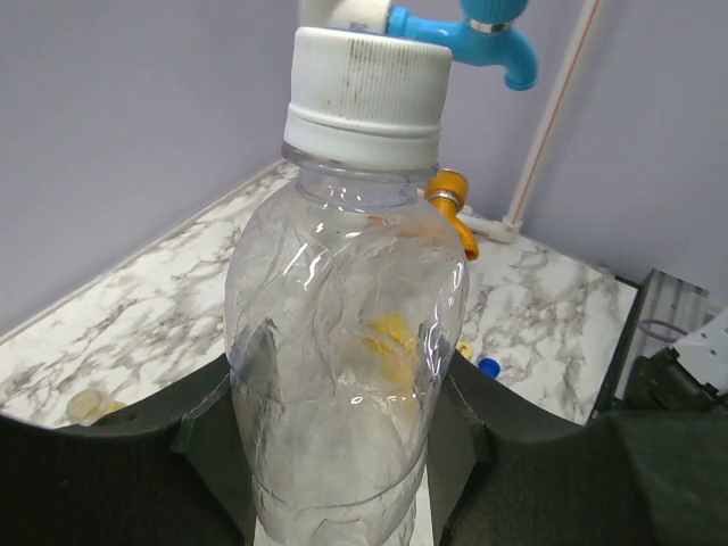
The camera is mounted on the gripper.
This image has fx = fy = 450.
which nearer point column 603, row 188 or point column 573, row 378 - Point column 573, row 378
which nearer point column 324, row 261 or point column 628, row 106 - Point column 324, row 261
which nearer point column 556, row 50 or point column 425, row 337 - Point column 425, row 337
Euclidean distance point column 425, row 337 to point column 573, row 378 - 62.2 centimetres
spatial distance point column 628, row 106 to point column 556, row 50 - 13.4 centimetres
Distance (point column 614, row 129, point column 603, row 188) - 10.3 centimetres
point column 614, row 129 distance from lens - 68.1 centimetres
